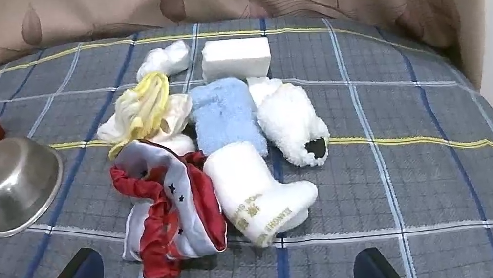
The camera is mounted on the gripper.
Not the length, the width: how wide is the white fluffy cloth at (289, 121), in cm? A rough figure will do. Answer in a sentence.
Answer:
For the white fluffy cloth at (289, 121), the width is 5 cm.
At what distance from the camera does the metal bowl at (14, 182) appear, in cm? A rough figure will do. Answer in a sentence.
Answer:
Seen from the camera, the metal bowl at (14, 182) lies at a depth of 24 cm.
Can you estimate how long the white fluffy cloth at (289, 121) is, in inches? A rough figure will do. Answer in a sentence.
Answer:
The real-world length of the white fluffy cloth at (289, 121) comes to approximately 3 in.
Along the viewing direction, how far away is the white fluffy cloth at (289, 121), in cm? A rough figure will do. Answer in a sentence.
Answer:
The white fluffy cloth at (289, 121) sits 26 cm from the camera.
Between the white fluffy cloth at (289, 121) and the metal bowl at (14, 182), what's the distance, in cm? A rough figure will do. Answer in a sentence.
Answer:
The 3D distance between the white fluffy cloth at (289, 121) and the metal bowl at (14, 182) comes to 26 cm.
